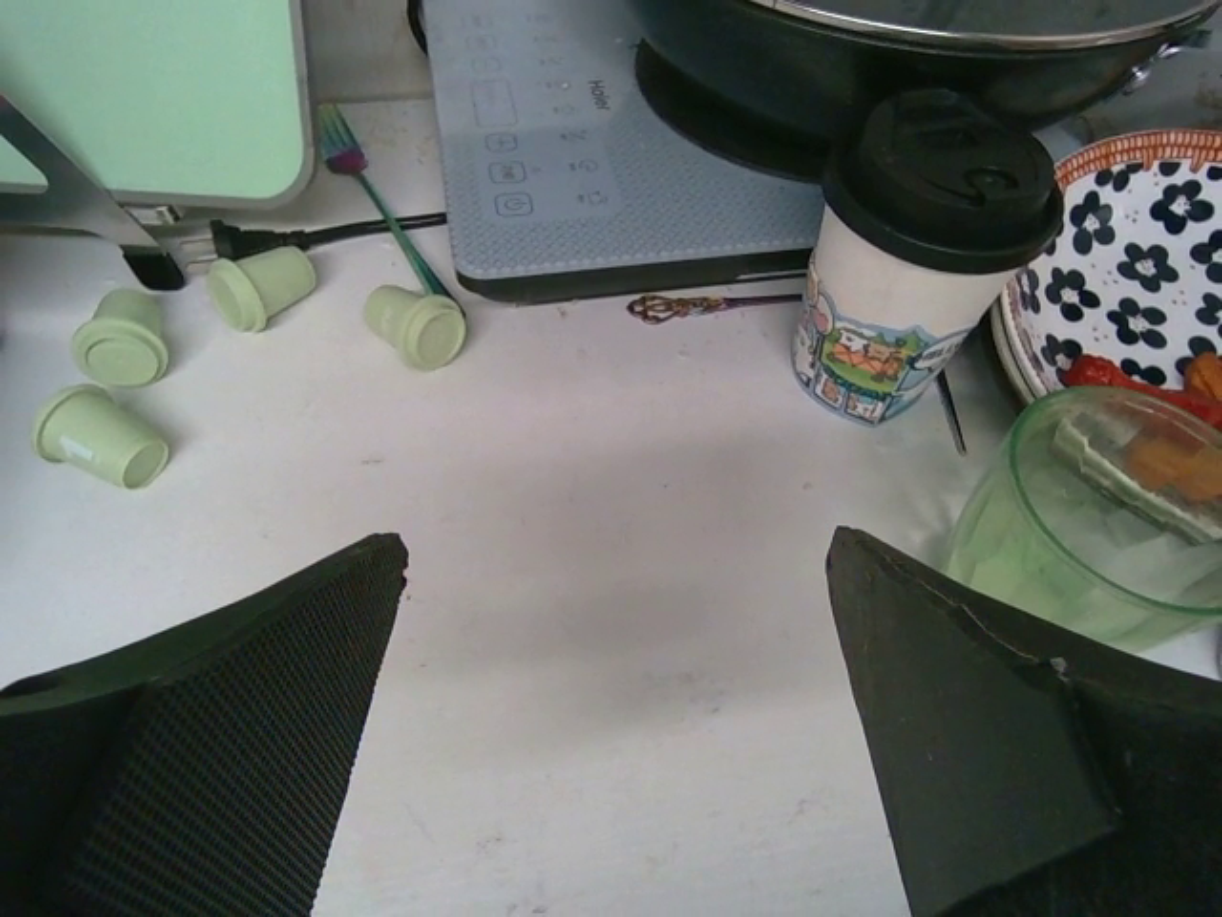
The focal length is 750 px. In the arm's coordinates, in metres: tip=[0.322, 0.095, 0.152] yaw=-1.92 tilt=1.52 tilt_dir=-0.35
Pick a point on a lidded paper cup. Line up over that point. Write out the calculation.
Lidded paper cup: at (917, 268)
Where the gripper would land: (597, 757)
Offset right in the image ≈ 0.117 m
Offset up in the image ≈ 0.147 m
Image right, in the arm's axes = (cos(yaw), sin(yaw)) = (cos(-1.92), sin(-1.92)) = (-0.342, -0.940)
Image up, in the arm's axes = (-sin(yaw), cos(yaw)) = (0.940, -0.342)
Move = offset right × image right + offset up × image up = 0.117 × (-0.342, -0.940) + 0.147 × (0.940, -0.342) = (0.098, -0.160) m
Target = tip + move = (0.322, 0.095) + (0.098, -0.160) = (0.420, -0.065) m
Distance to move = √(0.098² + (-0.160)²) = 0.188 m
Lined up before the move (within 0.02 m)? 0.188 ≥ 0.02, so no
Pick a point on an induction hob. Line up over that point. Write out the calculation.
Induction hob: at (575, 155)
Where the gripper would land: (597, 757)
Offset right in the image ≈ -0.015 m
Offset up in the image ≈ 0.283 m
Image right, in the arm's axes = (cos(yaw), sin(yaw)) = (cos(-1.92), sin(-1.92)) = (-0.342, -0.940)
Image up, in the arm's axes = (-sin(yaw), cos(yaw)) = (0.940, -0.342)
Move = offset right × image right + offset up × image up = -0.015 × (-0.342, -0.940) + 0.283 × (0.940, -0.342) = (0.271, -0.083) m
Target = tip + move = (0.322, 0.095) + (0.271, -0.083) = (0.593, 0.012) m
Distance to move = √(0.271² + (-0.083)²) = 0.283 m
Lined up before the move (within 0.02 m)? 0.283 ≥ 0.02, so no
